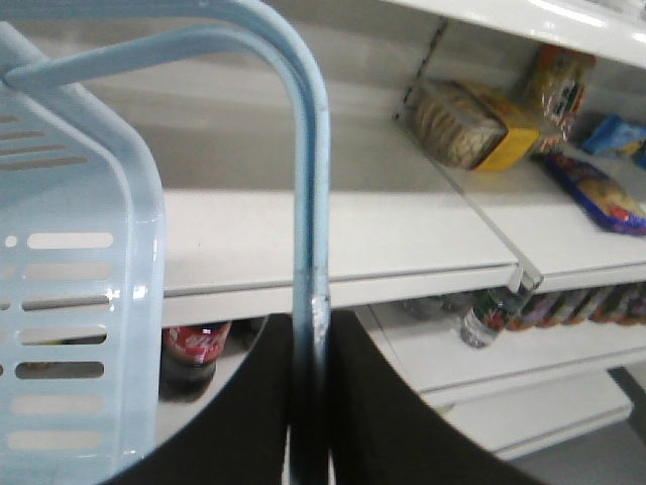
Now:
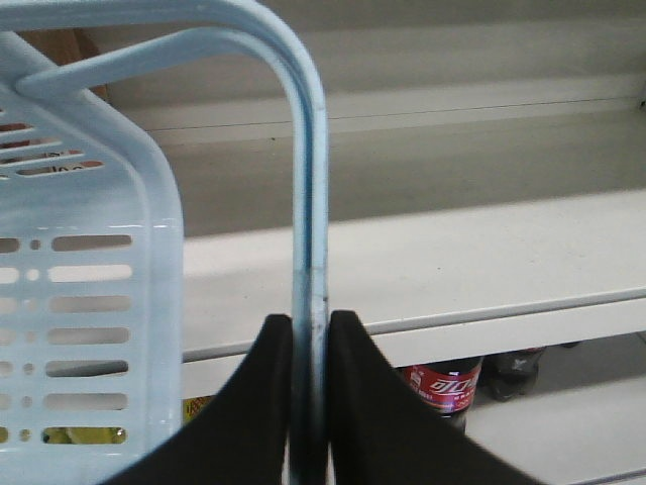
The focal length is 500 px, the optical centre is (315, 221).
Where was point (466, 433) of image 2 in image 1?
[215, 378]
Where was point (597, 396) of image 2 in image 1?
hidden
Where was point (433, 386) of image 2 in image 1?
[187, 340]
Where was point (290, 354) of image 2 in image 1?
on the gripper
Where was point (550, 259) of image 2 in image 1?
[291, 245]
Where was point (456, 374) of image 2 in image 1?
[209, 331]
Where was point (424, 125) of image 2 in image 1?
[219, 101]
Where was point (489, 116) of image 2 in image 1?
[278, 103]
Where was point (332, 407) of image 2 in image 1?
on the gripper
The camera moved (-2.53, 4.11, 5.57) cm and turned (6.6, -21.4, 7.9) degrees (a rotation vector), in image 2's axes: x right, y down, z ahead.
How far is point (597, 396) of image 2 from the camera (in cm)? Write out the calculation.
Match in image 1: hidden, so can't triangulate
Depth by eye ≈ 65.2 cm
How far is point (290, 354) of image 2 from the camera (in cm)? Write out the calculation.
Match in image 1: it moves with the camera, so can't triangulate
Depth by eye ≈ 9.6 cm
